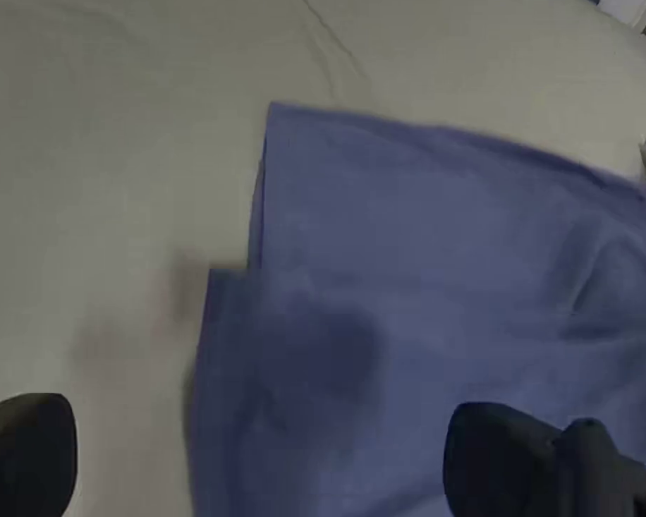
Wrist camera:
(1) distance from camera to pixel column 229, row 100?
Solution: Roughly 279mm.
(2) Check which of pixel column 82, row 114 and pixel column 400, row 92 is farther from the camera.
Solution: Pixel column 400, row 92.
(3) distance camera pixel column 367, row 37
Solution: Roughly 375mm.
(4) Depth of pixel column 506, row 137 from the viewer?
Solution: Roughly 338mm.
